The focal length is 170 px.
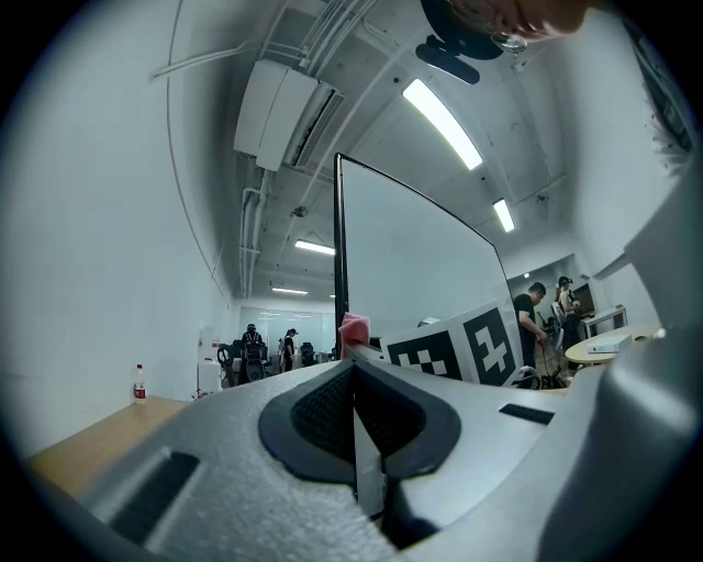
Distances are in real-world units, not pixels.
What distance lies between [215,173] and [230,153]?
0.353 meters

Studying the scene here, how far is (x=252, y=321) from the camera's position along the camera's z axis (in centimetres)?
405.4

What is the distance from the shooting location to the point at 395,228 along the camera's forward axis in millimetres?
428

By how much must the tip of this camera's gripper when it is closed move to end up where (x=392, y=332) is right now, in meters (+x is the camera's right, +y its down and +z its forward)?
(0.070, 0.051, 0.203)

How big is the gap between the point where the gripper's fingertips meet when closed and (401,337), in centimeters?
2.9

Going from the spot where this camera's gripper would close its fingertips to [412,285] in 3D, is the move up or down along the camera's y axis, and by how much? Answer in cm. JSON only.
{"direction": "up", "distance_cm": 3.6}

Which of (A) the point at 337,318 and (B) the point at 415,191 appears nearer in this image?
(A) the point at 337,318

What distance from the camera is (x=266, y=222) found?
121.27 inches

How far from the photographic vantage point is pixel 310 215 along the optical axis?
9.822ft

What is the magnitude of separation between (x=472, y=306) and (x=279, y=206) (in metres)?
3.189

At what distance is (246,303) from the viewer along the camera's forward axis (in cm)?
412.7

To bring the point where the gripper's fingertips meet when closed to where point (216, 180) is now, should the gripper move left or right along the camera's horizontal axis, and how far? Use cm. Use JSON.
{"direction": "left", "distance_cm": 156.7}

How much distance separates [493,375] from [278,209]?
338.8 centimetres

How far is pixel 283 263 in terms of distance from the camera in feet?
15.022

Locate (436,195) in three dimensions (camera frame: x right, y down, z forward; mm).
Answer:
(1466, -1455, 2554)

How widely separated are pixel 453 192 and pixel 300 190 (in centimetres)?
259.9

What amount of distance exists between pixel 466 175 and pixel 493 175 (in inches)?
19.95

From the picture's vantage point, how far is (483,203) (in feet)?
8.448

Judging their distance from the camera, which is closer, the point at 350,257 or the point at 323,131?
the point at 350,257

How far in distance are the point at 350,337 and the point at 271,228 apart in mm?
3686

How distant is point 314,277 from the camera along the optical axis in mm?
4964

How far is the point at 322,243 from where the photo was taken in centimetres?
383.1

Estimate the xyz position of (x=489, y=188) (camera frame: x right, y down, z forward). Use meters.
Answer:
(2.413, -1.607, 2.230)

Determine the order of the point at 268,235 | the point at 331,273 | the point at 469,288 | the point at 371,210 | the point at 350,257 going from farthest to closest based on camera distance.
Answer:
the point at 331,273 > the point at 268,235 > the point at 469,288 > the point at 371,210 > the point at 350,257

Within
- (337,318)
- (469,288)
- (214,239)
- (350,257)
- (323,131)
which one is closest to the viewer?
(337,318)

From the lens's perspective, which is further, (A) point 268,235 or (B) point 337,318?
(A) point 268,235

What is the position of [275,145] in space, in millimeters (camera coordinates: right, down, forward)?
(-717, -1238, 1210)
